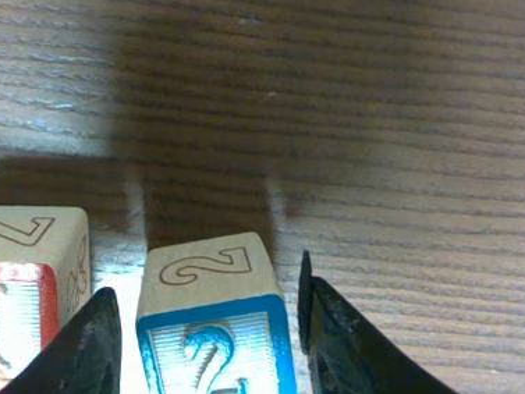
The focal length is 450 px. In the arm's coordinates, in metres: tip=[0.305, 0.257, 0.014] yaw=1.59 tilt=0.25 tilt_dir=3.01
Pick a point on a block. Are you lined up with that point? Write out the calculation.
Block: pixel (213, 330)
Going straight down, the gripper lands at: (200, 325)
Error right in the image ~ 0.003 m
Error up in the image ~ 0.003 m
Image right, in the arm's axes = (cos(yaw), sin(yaw)) = (cos(1.59), sin(1.59)) = (-0.019, 1.000)
Image up, in the arm's axes = (-sin(yaw), cos(yaw)) = (-1.000, -0.019)
Move = error right * image right + error up * image up = 0.003 * (-0.019, 1.000) + 0.003 * (-1.000, -0.019) = (-0.003, 0.003) m
Goal = tip + move = (0.305, 0.257) + (-0.003, 0.003) = (0.302, 0.260) m
Distance to move = sqrt((-0.003)**2 + 0.003**2) = 0.004 m
Lined up (within 0.02 m)? 0.004 < 0.02, so yes
